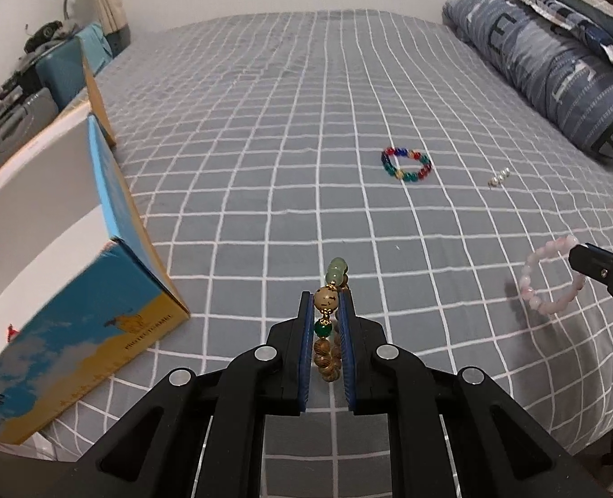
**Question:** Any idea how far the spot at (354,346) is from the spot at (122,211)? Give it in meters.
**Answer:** 0.190

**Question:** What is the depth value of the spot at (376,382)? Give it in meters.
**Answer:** 0.068

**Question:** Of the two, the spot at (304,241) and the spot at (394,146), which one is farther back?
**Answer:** spot at (394,146)

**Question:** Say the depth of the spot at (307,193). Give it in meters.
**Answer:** 0.291

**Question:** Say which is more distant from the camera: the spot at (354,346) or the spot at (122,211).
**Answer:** spot at (122,211)

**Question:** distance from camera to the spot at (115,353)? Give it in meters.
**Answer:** 0.177

